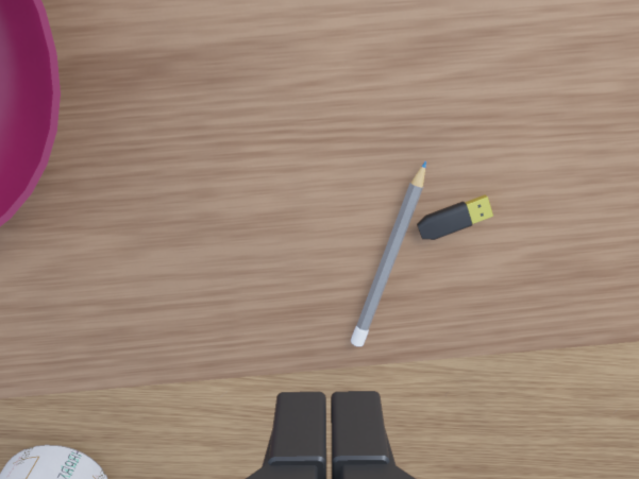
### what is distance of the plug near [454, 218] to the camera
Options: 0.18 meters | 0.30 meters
0.30 meters

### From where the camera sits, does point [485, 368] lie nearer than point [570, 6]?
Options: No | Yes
No

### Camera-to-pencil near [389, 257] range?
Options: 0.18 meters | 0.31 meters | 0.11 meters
0.31 meters

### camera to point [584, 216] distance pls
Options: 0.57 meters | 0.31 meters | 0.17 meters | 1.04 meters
0.31 meters

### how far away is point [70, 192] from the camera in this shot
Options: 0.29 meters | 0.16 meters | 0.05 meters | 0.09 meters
0.29 meters

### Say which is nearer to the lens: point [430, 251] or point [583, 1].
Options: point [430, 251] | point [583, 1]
point [583, 1]

